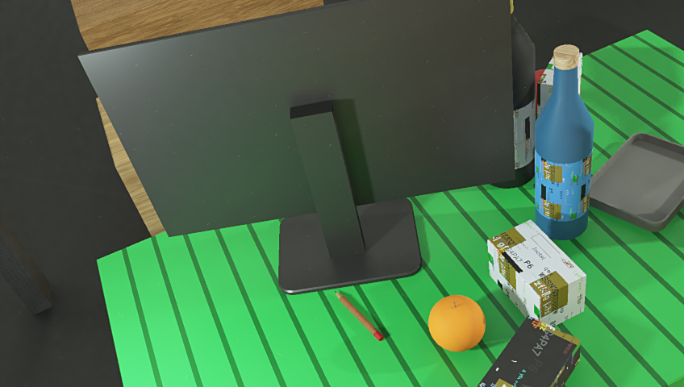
**How far away from the viewer does the pen located at x=360, y=317 sit (cm)? Answer in JSON.**
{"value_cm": 101.0}

**How far away from the viewer does the box located at x=536, y=274 sit (cm)? Answer in JSON.**
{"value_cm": 92.4}

**How far away from the viewer does the monitor located at x=318, y=126 sit (cm)? Answer in JSON.**
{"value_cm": 93.2}

**How far away from the viewer does the point at x=453, y=347 sit (cm)? Answer in JSON.**
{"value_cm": 91.9}

**How far away from the viewer does the tray located at x=641, y=182 sit (cm)? Answer in JSON.**
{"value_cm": 110.8}

**How far away from the viewer does the point at x=428, y=204 sit (cm)? Answer in JSON.**
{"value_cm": 116.3}

**Estimate the distance that separates the monitor located at x=318, y=126 and the box located at x=536, y=274. Give it in cm. Answer in JSON.**
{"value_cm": 34.1}

